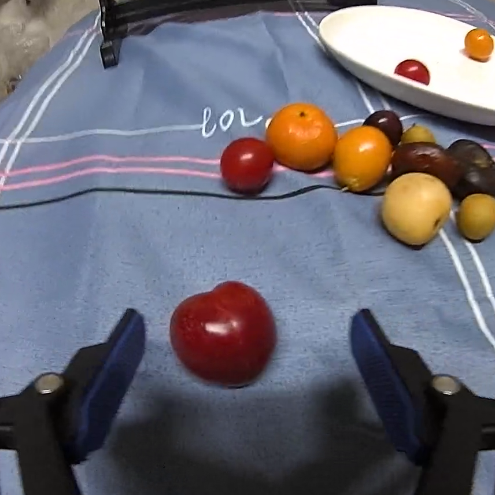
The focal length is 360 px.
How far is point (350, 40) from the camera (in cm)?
33.3
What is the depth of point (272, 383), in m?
0.138
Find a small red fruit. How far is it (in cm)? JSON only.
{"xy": [408, 68], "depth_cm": 25.2}
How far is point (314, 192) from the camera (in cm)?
20.6
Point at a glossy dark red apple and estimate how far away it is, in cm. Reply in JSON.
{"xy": [222, 332], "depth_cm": 12.0}
